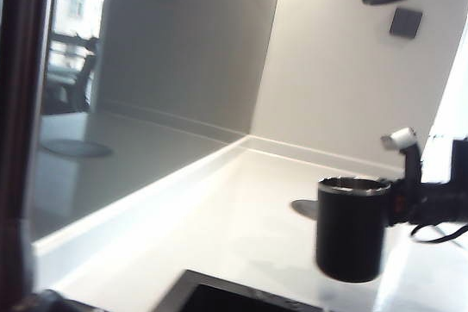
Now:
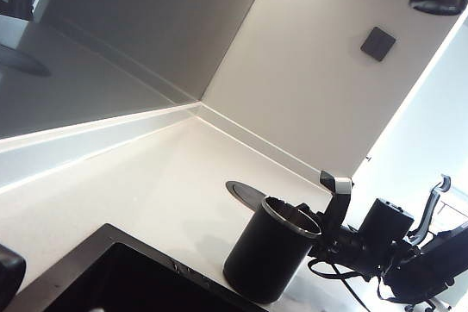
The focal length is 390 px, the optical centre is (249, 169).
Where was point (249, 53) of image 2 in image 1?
[282, 75]
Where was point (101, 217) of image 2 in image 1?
[180, 265]
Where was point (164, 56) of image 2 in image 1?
[202, 105]
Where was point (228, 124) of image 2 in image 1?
[282, 147]
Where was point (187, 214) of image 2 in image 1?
[259, 242]
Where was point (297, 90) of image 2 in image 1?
[339, 94]
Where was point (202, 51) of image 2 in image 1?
[237, 88]
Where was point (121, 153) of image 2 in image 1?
[188, 203]
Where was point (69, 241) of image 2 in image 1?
[157, 293]
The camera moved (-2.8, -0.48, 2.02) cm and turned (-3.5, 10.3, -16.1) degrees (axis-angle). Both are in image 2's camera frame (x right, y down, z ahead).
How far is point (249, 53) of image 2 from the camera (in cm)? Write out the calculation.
Same point in image 1: (282, 75)
Lens distortion: small
With the camera's turn undone = (282, 75) rotated by (3.5, -10.3, 16.1) degrees = (241, 53)
Disparity in x = 241 − 249 = -8 px, too small to triangulate
Depth ≈ 134.2 cm
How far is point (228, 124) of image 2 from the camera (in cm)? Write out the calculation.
Same point in image 1: (282, 147)
Lens distortion: small
With the camera's turn undone = (282, 147) rotated by (3.5, -10.3, 16.1) degrees = (221, 124)
Disparity in x = 221 − 228 = -7 px, too small to triangulate
Depth ≈ 138.8 cm
